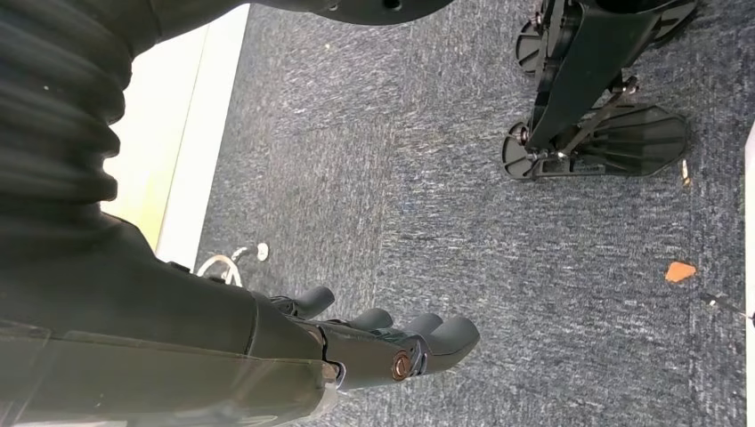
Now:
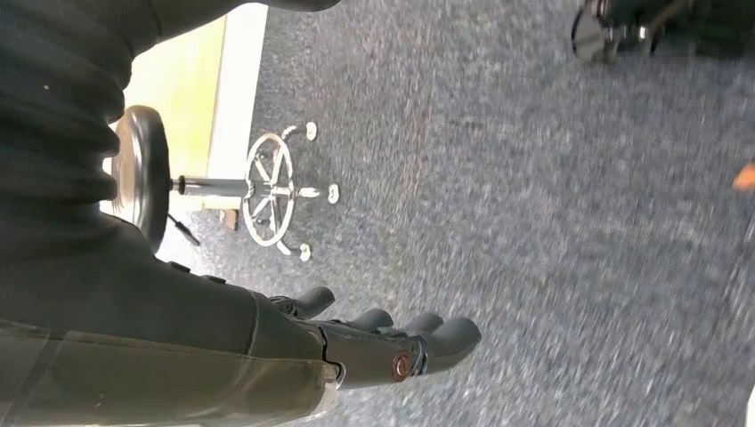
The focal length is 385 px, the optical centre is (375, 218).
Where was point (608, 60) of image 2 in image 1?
[537, 178]
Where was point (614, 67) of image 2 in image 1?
[543, 184]
